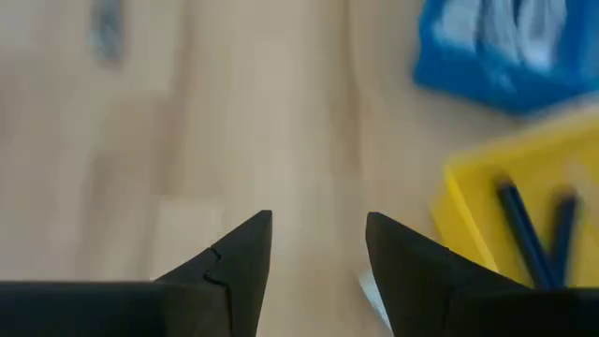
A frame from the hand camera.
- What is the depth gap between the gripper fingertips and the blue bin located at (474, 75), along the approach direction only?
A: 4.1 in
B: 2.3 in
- A
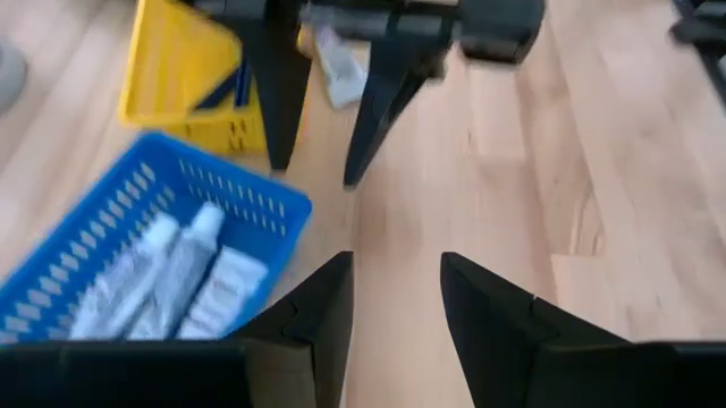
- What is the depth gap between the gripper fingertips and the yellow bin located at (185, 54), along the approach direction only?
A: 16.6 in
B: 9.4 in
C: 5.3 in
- B
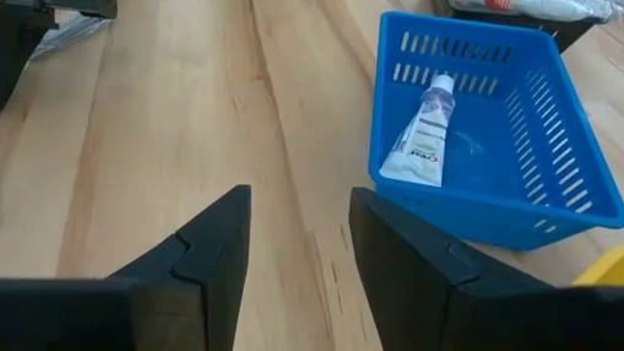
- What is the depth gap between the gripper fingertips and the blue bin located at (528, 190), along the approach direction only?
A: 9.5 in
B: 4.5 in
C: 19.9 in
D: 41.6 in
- B
